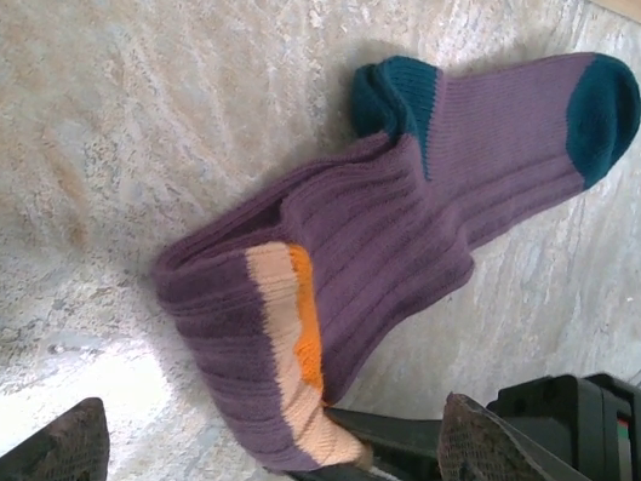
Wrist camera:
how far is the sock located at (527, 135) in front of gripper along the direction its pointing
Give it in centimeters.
I'd say 15.8 centimeters.
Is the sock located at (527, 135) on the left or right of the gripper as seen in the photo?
I'm going with right.
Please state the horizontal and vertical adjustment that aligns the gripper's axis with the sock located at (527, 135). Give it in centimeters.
Move 12.1 centimeters right and 2.2 centimeters up.
